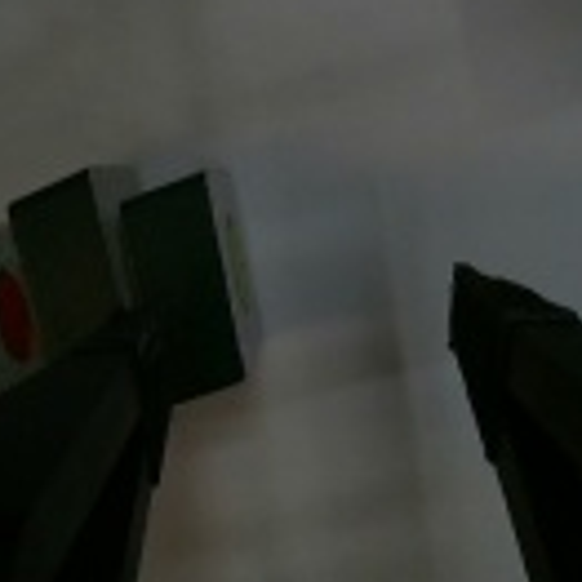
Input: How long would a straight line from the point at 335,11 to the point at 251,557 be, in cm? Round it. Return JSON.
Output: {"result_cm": 12}
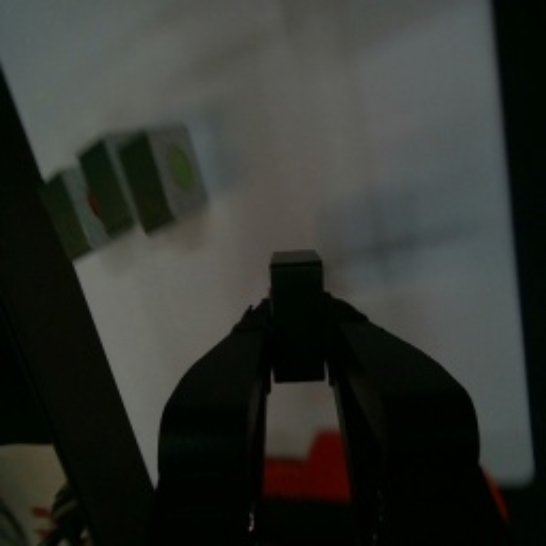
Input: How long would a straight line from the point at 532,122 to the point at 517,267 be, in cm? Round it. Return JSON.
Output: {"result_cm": 5}
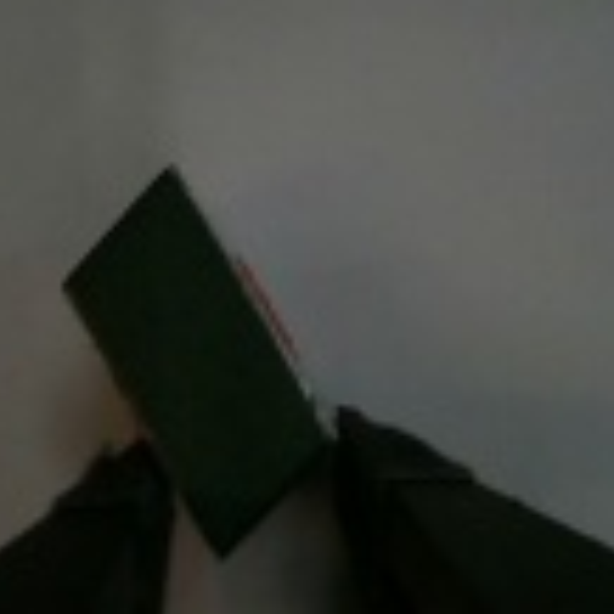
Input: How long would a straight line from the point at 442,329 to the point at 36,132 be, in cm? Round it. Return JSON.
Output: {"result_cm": 8}
